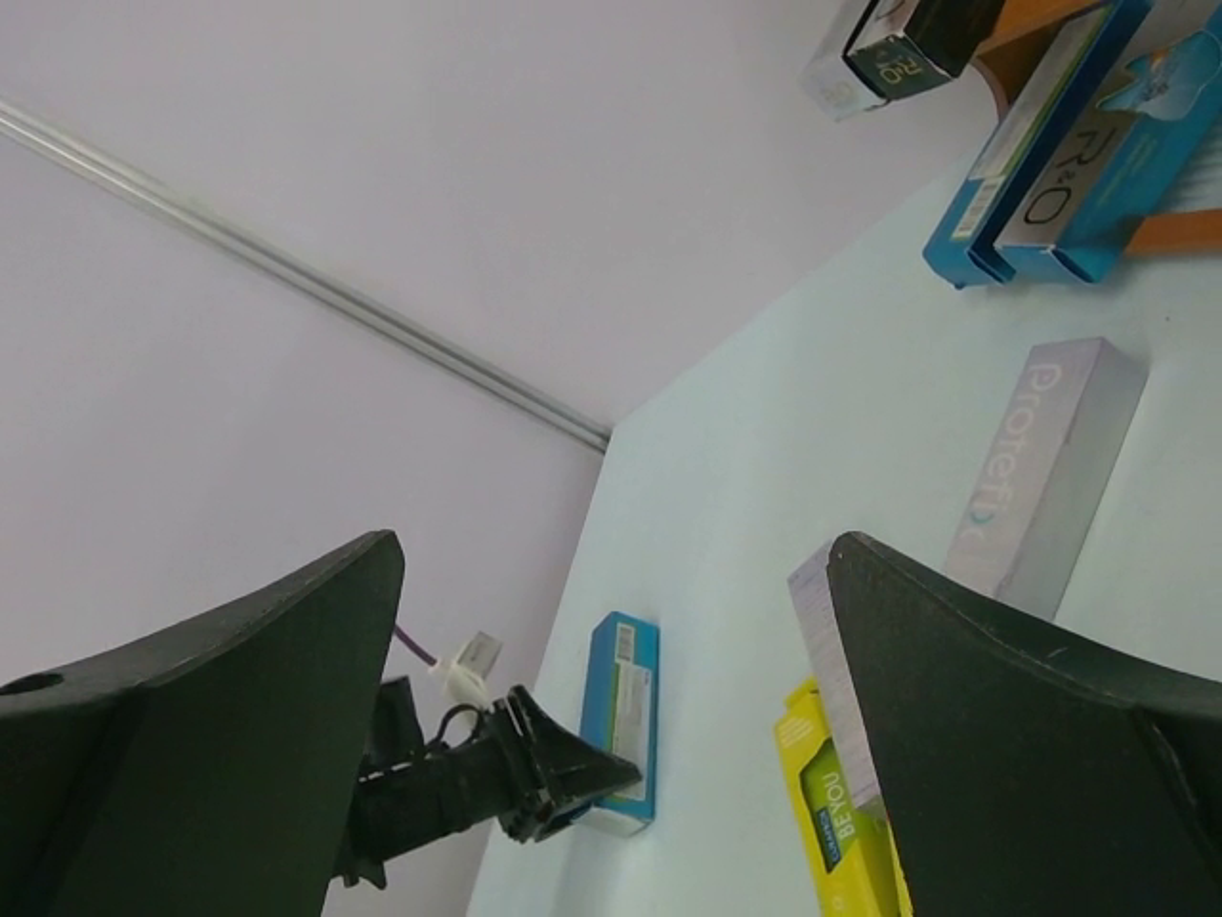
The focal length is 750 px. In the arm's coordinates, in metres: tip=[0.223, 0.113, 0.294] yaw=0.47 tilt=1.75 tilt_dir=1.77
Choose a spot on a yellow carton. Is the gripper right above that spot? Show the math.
Yellow carton: at (846, 841)
Going straight down, the gripper lands: right of the image
Offset right in the image ≈ -0.164 m
Offset up in the image ≈ 0.099 m
Image right, in the arm's axes = (cos(yaw), sin(yaw)) = (cos(0.47), sin(0.47)) = (0.892, 0.453)
Image up, in the arm's axes = (-sin(yaw), cos(yaw)) = (-0.453, 0.892)
Move = offset right × image right + offset up × image up = -0.164 × (0.892, 0.453) + 0.099 × (-0.453, 0.892) = (-0.191, 0.014) m
New position = tip + move = (0.223, 0.113) + (-0.191, 0.014) = (0.032, 0.127) m
Distance to move = √((-0.191)² + 0.014²) = 0.192 m
Lined up (within 0.02 m)? 0.192 ≥ 0.02, so no
